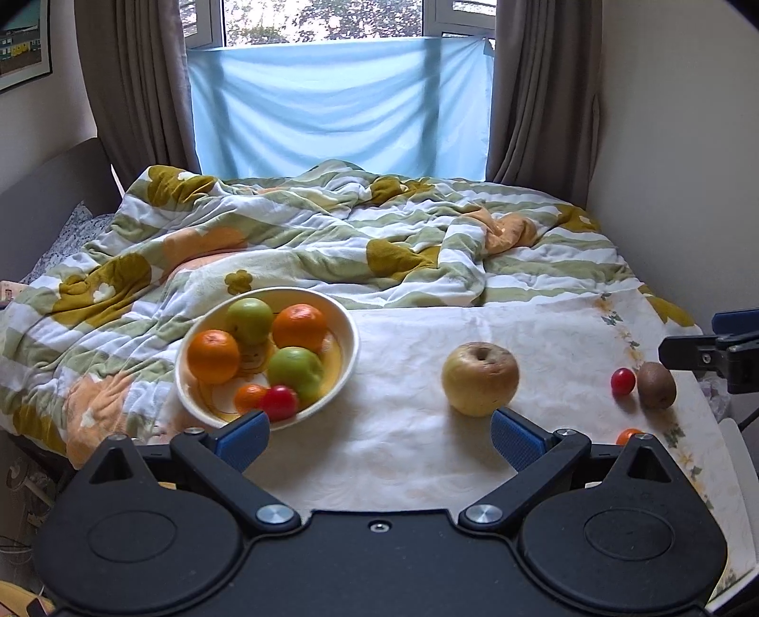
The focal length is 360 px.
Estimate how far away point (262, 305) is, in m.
0.357
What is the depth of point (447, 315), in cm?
41.9
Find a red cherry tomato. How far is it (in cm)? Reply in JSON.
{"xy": [623, 381], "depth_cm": 31.2}
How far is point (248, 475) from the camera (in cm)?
27.0
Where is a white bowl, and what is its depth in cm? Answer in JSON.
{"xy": [348, 353], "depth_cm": 34.2}
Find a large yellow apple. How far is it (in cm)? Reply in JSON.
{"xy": [480, 378], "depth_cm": 28.0}
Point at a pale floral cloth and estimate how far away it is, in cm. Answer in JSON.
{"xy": [403, 455], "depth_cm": 28.7}
